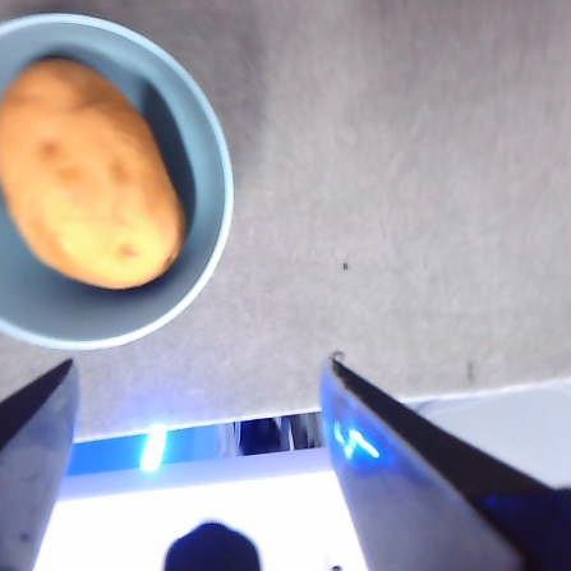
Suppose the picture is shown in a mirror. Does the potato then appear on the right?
yes
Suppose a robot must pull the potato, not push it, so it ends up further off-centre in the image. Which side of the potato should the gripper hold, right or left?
left
